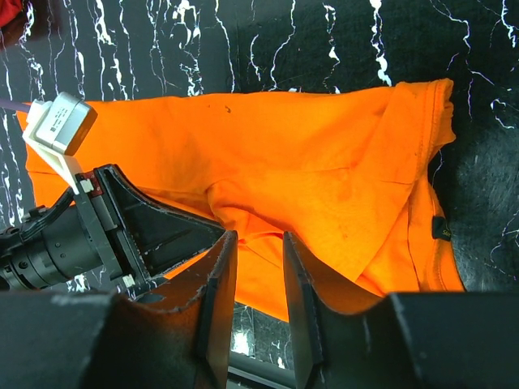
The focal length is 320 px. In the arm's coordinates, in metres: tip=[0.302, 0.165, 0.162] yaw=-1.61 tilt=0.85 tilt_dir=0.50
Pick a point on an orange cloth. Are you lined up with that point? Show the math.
Orange cloth: at (327, 168)
Where the gripper would land if it went straight down: (340, 197)
Offset right in the picture ≈ -0.013 m
Offset up in the picture ≈ 0.024 m
Picture right, in the arm's axes = (cos(yaw), sin(yaw)) = (cos(-1.61), sin(-1.61)) = (-0.039, -0.999)
Picture up, in the arm's axes = (-sin(yaw), cos(yaw)) = (0.999, -0.039)
Move = offset right × picture right + offset up × picture up = -0.013 × (-0.039, -0.999) + 0.024 × (0.999, -0.039) = (0.024, 0.012) m
New position = tip + move = (0.302, 0.165) + (0.024, 0.012) = (0.326, 0.177) m
Length of the move = √(0.024² + 0.012²) = 0.027 m
Lined up (within 0.02 m)? 0.027 ≥ 0.02, so no
